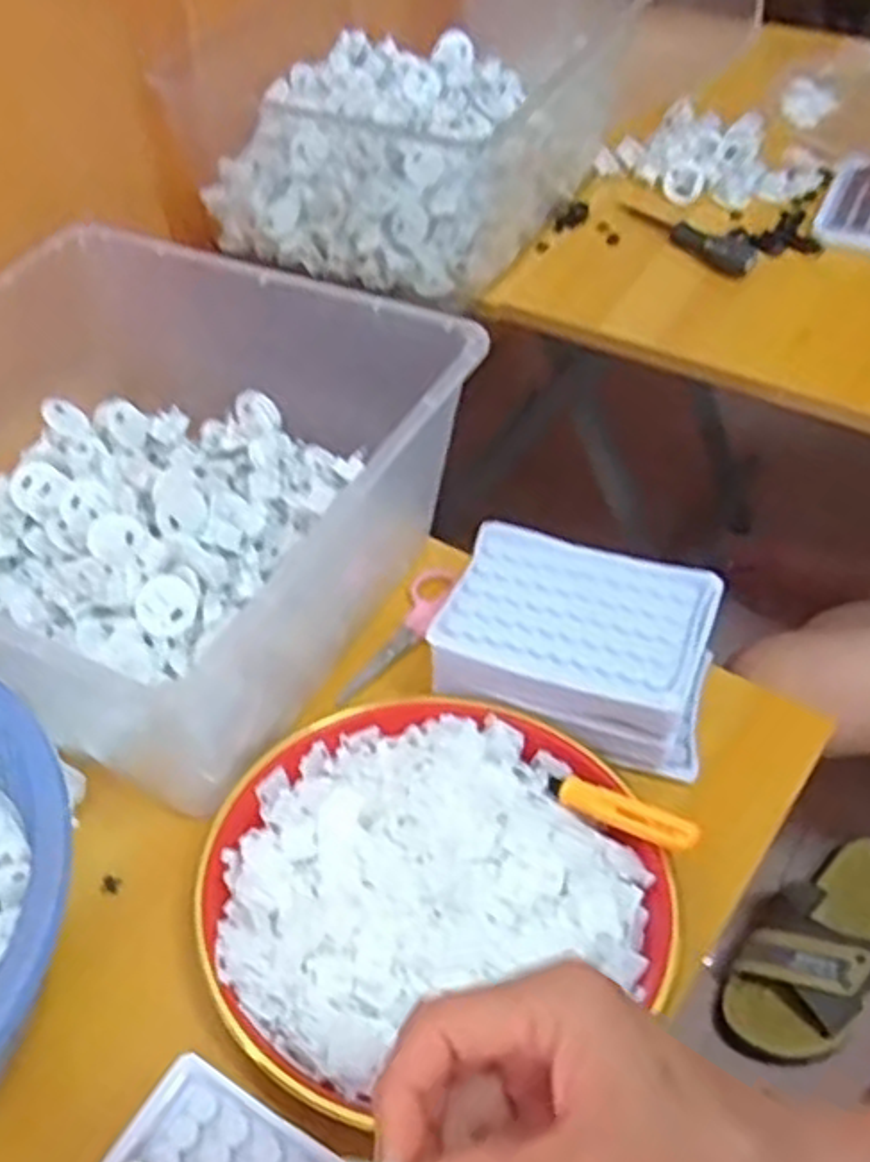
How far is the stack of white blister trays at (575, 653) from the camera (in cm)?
54.8
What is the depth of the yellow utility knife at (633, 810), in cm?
48.5
